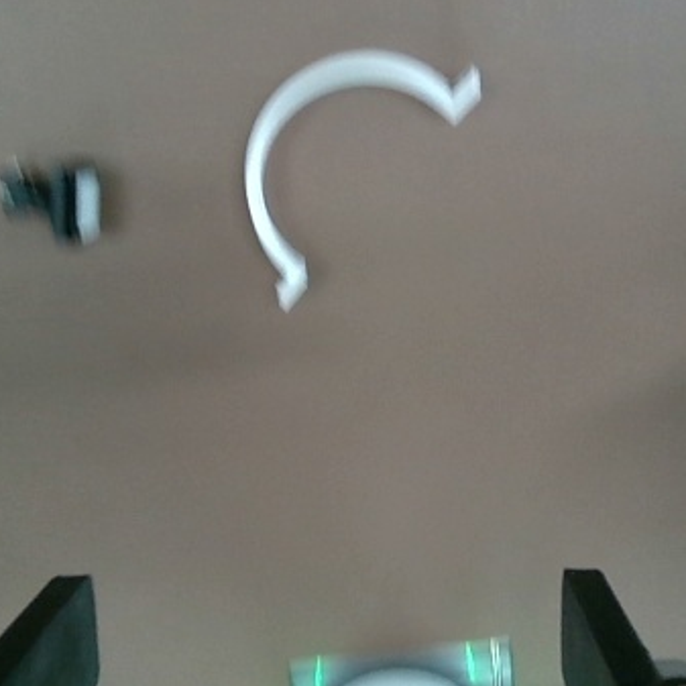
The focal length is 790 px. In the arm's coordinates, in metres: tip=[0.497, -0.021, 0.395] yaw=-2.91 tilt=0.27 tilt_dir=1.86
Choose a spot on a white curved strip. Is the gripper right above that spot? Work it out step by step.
White curved strip: pixel (357, 68)
Where the gripper would land: (356, 176)
Gap right in the image ≈ 0.003 m
Gap up in the image ≈ 0.072 m
Image right, in the arm's axes = (cos(yaw), sin(yaw)) = (cos(-2.91), sin(-2.91)) = (-0.973, -0.230)
Image up, in the arm's axes = (-sin(yaw), cos(yaw)) = (0.230, -0.973)
Move = gap right × image right + gap up × image up = 0.003 × (-0.973, -0.230) + 0.072 × (0.230, -0.973) = (0.014, -0.071) m
Target = tip + move = (0.497, -0.021) + (0.014, -0.071) = (0.511, -0.092) m
Distance to move = √(0.014² + (-0.071)²) = 0.072 m
Lined up (within 0.02 m)? 0.072 ≥ 0.02, so no
